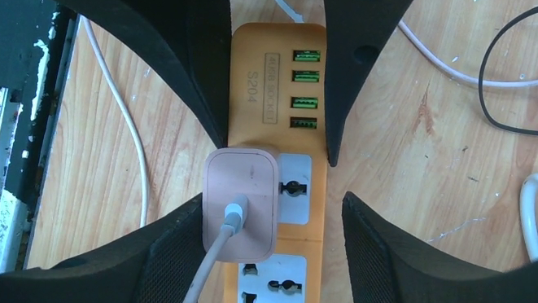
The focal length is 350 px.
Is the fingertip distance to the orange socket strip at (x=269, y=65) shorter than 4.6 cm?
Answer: no
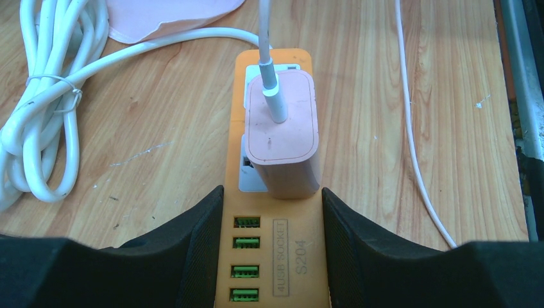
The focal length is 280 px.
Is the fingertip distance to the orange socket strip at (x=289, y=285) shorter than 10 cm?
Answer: yes
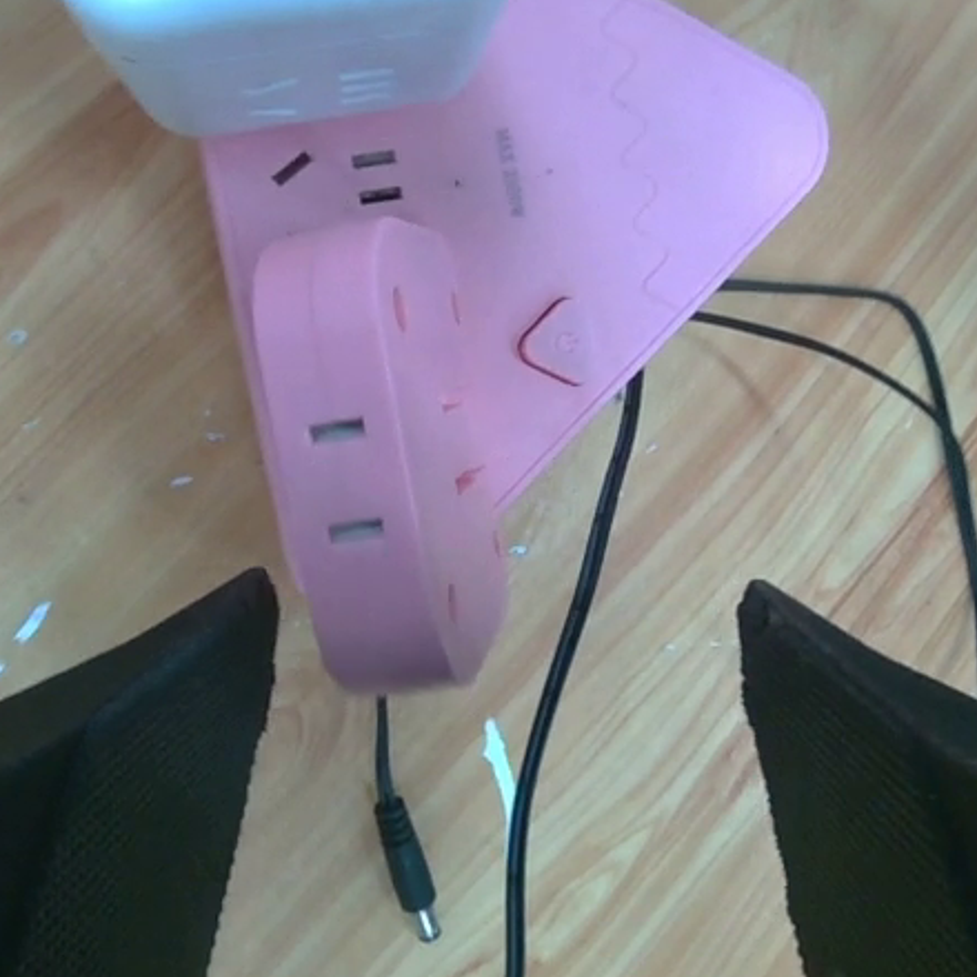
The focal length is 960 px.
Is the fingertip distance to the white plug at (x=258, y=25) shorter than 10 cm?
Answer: yes
